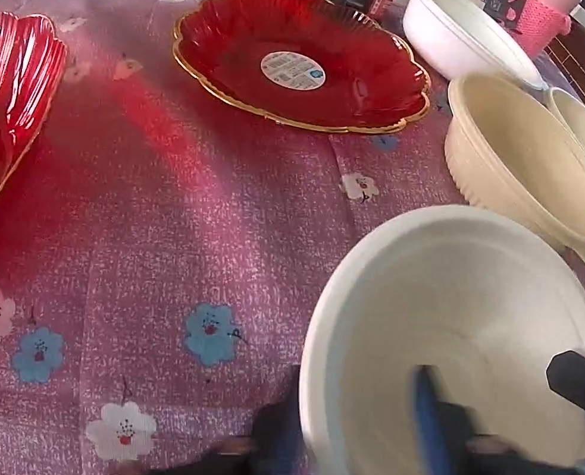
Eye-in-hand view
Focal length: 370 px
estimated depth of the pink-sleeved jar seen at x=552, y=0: 11.6 in.
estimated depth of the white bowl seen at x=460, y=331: 5.3 in.
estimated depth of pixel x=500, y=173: 6.1 in.
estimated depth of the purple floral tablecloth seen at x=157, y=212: 5.9 in.
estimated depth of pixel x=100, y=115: 6.5 in.
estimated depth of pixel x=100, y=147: 6.2 in.
